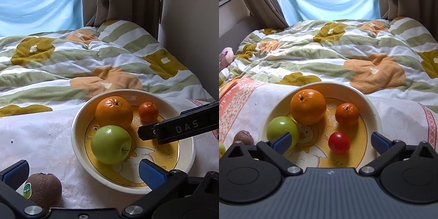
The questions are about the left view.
Relative to the camera, pixel (57, 98) sits at a depth of 59.1 cm.
Relative to the camera, pixel (40, 78) is deeper than the bowl at (77, 137) by 43.4 cm.
The camera sees the brown kiwi at (44, 189) at a depth of 17.3 cm.
The distance from the camera to pixel (160, 92) comes out to 66.4 cm.
Of the two, pixel (136, 198) and pixel (147, 53), the farther is pixel (147, 53).
Along the camera's viewing axis, pixel (90, 33) is 105.7 cm out.
The distance from the camera to pixel (213, 96) comes out to 86.2 cm.
